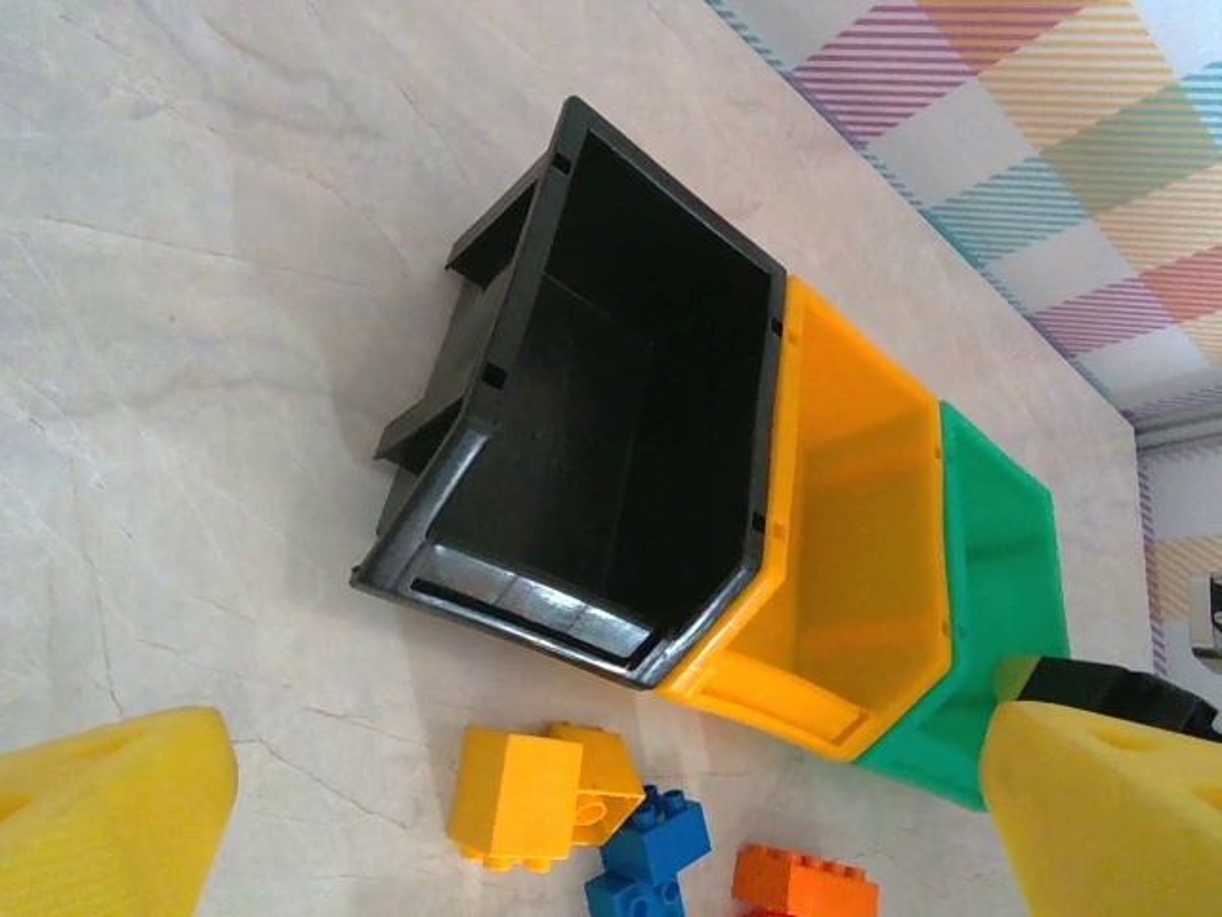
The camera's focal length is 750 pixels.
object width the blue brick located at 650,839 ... 2.9 cm
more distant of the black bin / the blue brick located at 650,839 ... the black bin
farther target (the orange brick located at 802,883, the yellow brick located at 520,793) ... the orange brick
